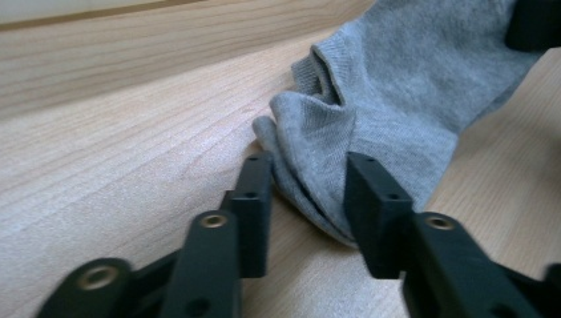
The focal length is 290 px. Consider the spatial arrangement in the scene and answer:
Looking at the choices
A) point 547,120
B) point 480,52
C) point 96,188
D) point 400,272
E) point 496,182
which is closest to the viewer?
point 400,272

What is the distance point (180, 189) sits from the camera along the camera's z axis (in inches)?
4.07

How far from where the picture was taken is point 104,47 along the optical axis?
0.123 m

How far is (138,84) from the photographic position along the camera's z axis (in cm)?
12.0

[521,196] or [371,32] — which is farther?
[521,196]

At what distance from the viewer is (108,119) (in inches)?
4.24

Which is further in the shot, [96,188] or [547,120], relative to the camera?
[547,120]

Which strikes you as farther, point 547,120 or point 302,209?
point 547,120

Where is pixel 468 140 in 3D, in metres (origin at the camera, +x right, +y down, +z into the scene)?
(0.113, -0.011, 0.172)

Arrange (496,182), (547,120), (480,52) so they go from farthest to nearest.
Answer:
(547,120)
(496,182)
(480,52)

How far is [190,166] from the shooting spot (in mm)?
109

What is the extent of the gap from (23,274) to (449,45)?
17.3 centimetres

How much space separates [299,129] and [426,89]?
6.9 cm

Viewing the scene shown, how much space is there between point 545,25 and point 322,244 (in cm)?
13.1

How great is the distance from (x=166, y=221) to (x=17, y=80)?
0.076 meters

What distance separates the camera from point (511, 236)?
144 mm

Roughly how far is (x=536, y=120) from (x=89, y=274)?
0.279 m

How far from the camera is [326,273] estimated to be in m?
0.105

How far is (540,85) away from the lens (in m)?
0.244

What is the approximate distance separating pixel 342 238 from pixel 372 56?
3.15 inches

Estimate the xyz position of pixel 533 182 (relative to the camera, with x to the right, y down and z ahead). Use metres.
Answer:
(0.153, 0.014, 0.172)

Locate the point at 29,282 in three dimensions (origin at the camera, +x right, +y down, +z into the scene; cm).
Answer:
(-6.8, 3.4, 7.8)

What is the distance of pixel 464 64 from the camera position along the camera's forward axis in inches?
4.94
